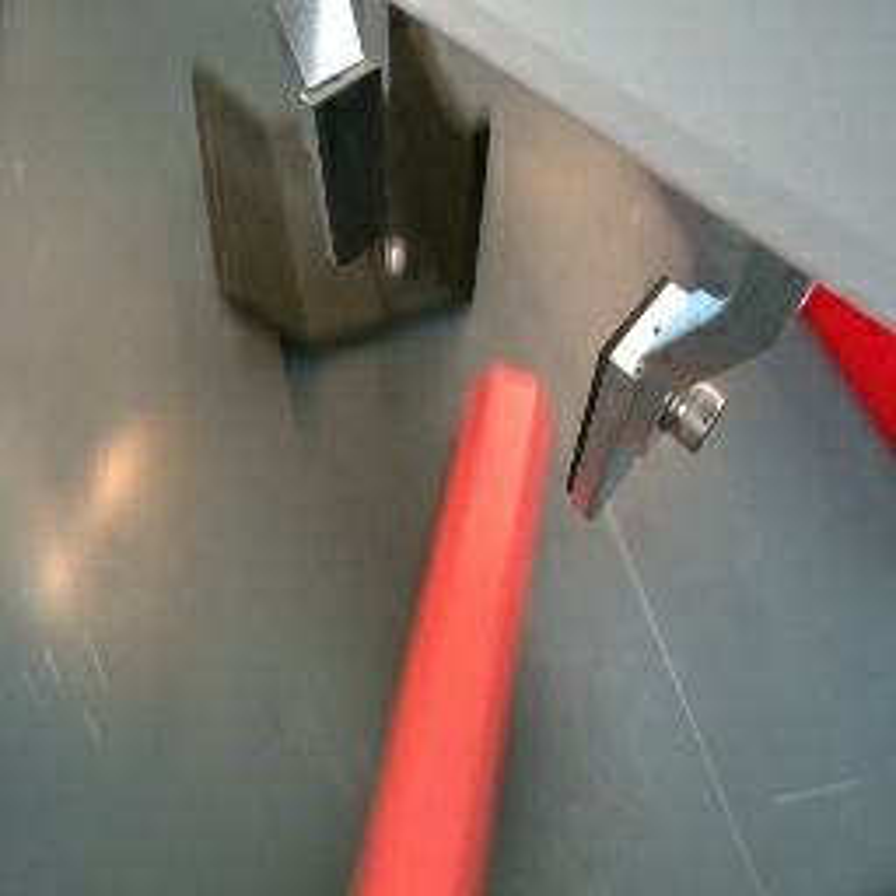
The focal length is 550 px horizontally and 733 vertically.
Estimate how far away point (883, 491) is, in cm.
22.7
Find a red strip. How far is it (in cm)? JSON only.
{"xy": [435, 806], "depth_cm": 15.0}
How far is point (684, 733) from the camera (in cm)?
18.7
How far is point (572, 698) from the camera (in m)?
0.190
